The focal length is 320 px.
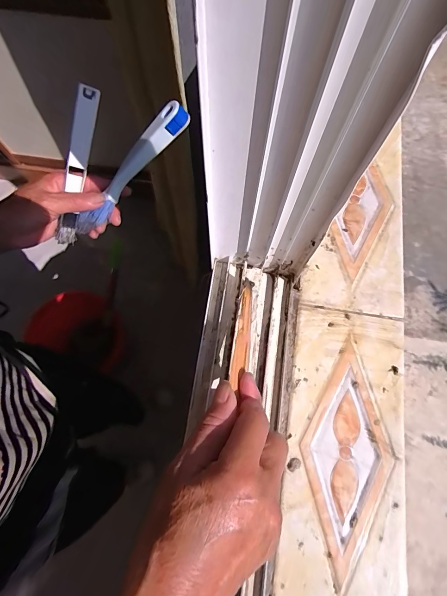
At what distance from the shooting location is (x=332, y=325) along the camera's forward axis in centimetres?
28.8

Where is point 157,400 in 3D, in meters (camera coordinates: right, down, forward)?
(-0.250, 0.388, 1.206)

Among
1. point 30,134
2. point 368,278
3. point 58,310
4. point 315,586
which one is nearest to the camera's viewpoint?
point 315,586

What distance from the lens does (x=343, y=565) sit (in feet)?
0.776

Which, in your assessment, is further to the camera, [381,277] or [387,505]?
[381,277]

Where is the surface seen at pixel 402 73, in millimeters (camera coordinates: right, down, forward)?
(65, -81, 115)

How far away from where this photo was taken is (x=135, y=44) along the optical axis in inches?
19.38

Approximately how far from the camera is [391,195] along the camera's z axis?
32.6 cm

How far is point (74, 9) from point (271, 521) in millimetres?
971

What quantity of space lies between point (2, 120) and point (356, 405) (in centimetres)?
145.2

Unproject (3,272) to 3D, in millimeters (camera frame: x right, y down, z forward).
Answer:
(-868, -99, 1254)

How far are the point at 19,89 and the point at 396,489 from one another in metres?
1.432

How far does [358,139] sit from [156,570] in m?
0.222

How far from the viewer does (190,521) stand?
5.94 inches

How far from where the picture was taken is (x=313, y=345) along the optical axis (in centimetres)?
28.2

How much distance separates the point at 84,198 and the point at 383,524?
1.307ft

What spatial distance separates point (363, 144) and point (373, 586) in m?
0.303

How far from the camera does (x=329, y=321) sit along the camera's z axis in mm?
289

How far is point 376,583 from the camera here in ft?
0.774

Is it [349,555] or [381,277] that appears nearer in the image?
[349,555]

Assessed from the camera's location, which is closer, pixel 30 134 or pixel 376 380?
pixel 376 380

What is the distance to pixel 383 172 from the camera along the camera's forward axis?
334mm

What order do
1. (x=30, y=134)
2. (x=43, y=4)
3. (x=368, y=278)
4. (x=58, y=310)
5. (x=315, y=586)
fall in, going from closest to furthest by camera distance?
(x=315, y=586) < (x=368, y=278) < (x=43, y=4) < (x=58, y=310) < (x=30, y=134)
